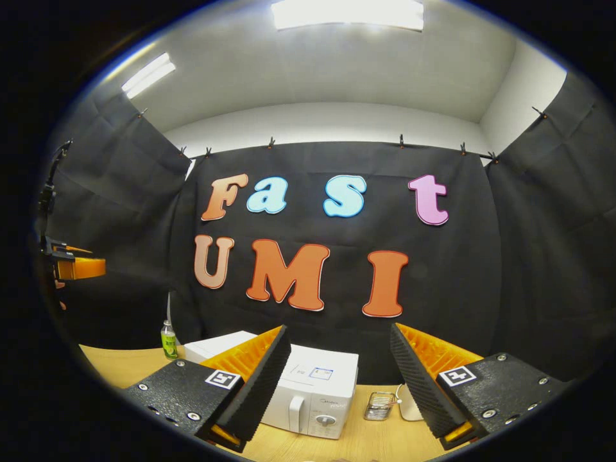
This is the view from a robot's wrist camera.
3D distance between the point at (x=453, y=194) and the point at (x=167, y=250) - 158.6 cm
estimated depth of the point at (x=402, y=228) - 77.4 cm
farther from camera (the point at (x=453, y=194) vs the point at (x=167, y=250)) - The point at (x=167, y=250)
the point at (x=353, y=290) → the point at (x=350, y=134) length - 169.0 cm
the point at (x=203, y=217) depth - 105.4 cm
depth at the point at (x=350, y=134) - 176.3 cm
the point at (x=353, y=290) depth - 73.9 cm
